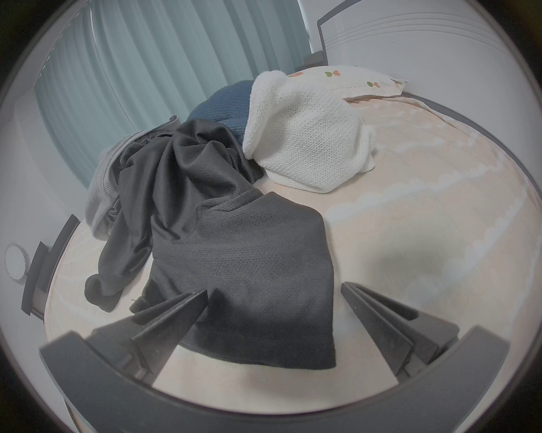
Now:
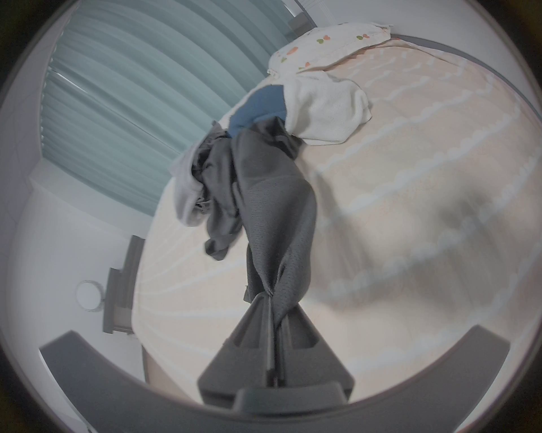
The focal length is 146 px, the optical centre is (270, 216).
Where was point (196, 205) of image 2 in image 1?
[108, 216]
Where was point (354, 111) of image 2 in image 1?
[356, 150]
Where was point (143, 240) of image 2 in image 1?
[77, 225]
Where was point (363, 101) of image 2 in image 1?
[371, 140]
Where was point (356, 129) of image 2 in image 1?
[351, 179]
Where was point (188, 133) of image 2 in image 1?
hidden
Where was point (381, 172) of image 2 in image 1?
[387, 270]
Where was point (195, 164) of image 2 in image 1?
[120, 161]
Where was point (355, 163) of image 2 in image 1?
[342, 238]
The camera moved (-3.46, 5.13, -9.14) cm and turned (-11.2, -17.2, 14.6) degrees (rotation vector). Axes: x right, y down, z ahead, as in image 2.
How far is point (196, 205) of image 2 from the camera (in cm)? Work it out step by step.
Match in image 1: (108, 216)
Lens distortion: too large to triangulate
Depth ≈ 34.3 cm
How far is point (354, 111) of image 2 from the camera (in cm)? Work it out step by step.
Match in image 1: (356, 150)
Lens distortion: too large to triangulate
Depth ≈ 16.3 cm
